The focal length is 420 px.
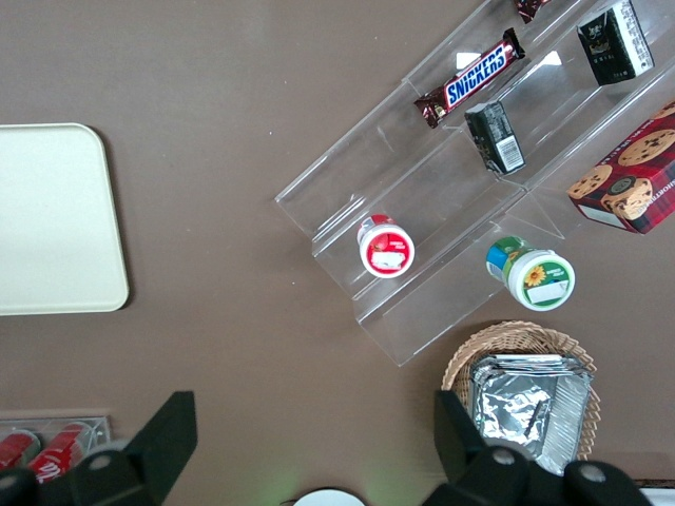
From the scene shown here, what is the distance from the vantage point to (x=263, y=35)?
51.5cm

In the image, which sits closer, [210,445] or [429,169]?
[429,169]

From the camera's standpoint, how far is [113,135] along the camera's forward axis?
54.3cm

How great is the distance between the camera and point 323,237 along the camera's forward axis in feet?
1.866

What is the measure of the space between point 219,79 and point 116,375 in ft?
1.522

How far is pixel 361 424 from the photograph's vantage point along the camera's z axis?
0.672 m

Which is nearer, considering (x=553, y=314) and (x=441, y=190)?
(x=441, y=190)

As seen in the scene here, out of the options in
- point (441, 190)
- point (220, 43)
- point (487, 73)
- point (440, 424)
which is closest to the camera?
point (440, 424)

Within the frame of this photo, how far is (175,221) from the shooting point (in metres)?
0.578

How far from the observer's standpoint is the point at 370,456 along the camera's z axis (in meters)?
0.689

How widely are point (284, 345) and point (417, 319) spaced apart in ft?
0.687

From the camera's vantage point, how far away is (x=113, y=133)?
1.780 ft

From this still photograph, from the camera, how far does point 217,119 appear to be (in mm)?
541

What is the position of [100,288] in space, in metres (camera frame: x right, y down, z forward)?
(-0.344, 0.054, 0.596)

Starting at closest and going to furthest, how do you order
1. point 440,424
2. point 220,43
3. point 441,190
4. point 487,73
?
1. point 440,424
2. point 487,73
3. point 220,43
4. point 441,190

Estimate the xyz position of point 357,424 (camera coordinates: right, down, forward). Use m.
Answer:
(0.021, 0.280, 0.672)

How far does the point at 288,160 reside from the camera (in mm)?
558

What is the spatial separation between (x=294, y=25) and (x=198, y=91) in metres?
0.144

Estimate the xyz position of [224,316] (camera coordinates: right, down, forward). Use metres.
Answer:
(-0.176, 0.099, 0.616)

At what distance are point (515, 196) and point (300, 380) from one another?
1.337 ft

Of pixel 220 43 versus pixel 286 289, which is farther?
pixel 286 289

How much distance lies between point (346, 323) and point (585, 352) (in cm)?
35.5
